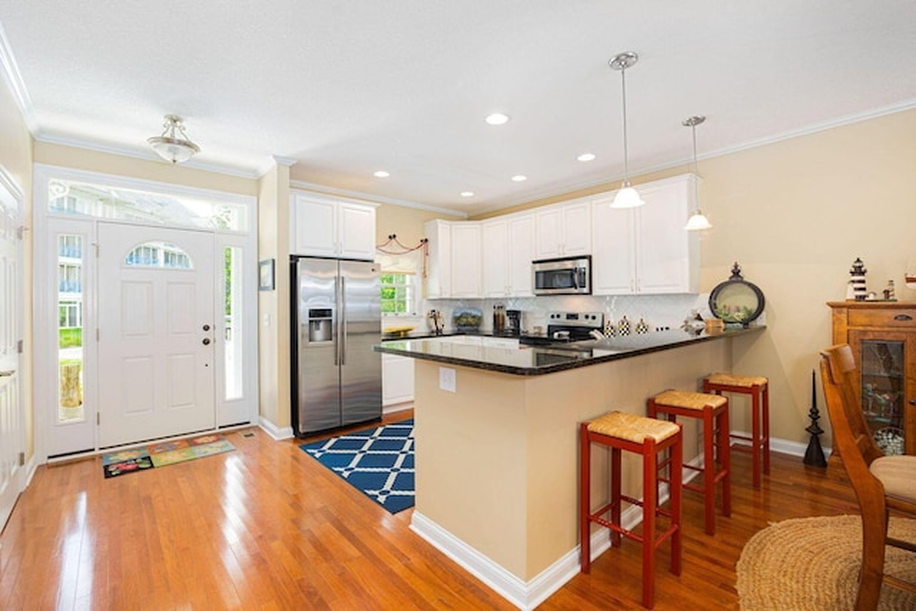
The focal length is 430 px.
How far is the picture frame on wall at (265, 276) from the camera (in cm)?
432.4
